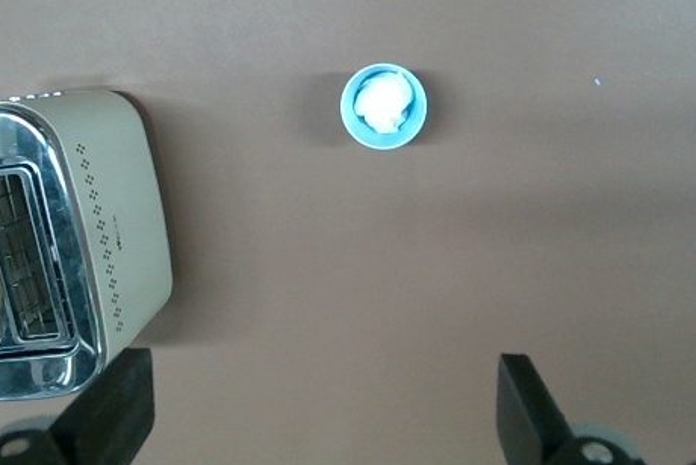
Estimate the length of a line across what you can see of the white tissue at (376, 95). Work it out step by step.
Physical size: about 5.1 cm
Edge pixels: (361, 85), (405, 114)
Size in pixels = sqrt((405 - 361)^2 + (114 - 85)^2) = 53 px
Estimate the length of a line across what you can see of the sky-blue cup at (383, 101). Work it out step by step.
Physical size: about 8.0 cm
Edge pixels: (383, 64), (383, 149)
Size in pixels = 149 - 64 = 85 px
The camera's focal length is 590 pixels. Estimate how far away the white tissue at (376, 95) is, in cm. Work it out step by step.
Distance = focal length * physical size / size in pixels = 590 * 5.1 / 53 = 56.8 cm
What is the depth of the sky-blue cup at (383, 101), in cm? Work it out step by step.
Distance = focal length * physical size / size in pixels = 590 * 8.0 / 85 = 55.5 cm
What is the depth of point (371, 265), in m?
0.635
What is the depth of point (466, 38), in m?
0.587
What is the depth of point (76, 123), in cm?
49.2
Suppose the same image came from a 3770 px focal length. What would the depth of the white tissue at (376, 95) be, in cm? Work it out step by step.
Distance = focal length * physical size / size in pixels = 3770 * 5.1 / 53 = 362.8 cm
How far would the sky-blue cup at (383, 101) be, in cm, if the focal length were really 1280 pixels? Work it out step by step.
Distance = focal length * physical size / size in pixels = 1280 * 8.0 / 85 = 120.5 cm
